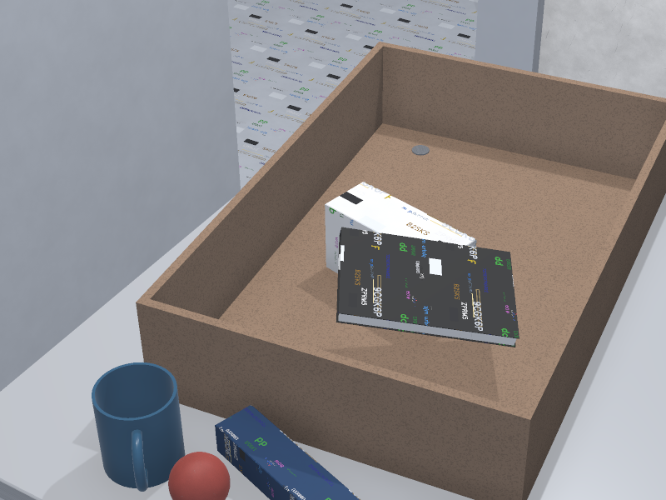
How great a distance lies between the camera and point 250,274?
4.742 ft

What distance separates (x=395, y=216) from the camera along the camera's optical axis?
1395 millimetres

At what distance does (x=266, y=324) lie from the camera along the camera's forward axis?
1388 millimetres

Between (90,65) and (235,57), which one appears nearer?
(90,65)

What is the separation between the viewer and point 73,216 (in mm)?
1709

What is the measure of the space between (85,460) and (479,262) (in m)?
0.445

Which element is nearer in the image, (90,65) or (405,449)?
(405,449)

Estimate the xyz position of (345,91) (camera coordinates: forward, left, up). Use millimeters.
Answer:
(1576, -15, 197)

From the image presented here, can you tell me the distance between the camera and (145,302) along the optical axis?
123.5 cm

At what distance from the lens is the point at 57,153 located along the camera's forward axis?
1.641 metres

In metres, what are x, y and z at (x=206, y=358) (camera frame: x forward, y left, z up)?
(1.236, 0.124, -0.106)

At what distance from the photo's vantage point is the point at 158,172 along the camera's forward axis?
1850 millimetres

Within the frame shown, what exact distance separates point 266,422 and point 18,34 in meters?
0.600

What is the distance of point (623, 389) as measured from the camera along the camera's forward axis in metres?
1.300

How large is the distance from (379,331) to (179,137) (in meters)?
0.619

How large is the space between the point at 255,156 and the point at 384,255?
1671mm

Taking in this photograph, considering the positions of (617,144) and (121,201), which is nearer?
(617,144)
